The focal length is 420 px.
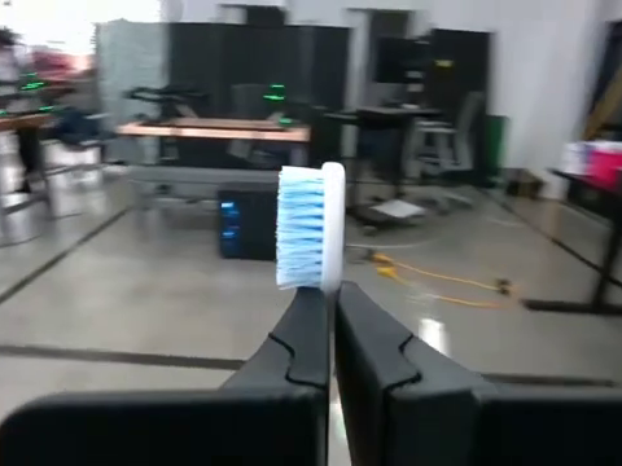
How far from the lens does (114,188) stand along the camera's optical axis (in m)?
4.234

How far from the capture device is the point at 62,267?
2540 mm

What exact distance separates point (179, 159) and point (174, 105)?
45.1 centimetres

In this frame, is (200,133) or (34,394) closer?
(34,394)

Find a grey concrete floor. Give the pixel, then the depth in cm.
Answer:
(74,311), 209.0 cm

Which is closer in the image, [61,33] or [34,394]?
[34,394]

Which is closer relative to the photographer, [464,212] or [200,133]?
[200,133]

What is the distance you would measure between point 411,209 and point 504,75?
2380 millimetres

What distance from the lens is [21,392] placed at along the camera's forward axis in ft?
5.092

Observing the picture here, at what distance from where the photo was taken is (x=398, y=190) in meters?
3.868

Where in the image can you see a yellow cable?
(449, 280)

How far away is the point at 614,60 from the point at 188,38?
4.116m

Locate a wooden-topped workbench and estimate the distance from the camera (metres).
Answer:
[209,130], 2.645 metres

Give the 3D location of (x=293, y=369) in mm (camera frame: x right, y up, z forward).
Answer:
(-3, -20, 63)

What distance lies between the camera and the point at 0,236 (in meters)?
2.896

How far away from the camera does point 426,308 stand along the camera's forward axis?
2319 mm

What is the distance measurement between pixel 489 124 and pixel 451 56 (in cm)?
90.9

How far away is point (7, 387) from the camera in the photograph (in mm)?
1575

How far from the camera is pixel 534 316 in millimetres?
2317

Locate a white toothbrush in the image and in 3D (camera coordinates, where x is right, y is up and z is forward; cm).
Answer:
[311, 246], at (0.0, -0.3, 10.0)

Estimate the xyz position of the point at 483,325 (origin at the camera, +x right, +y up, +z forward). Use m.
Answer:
(0.886, -0.476, 2.200)
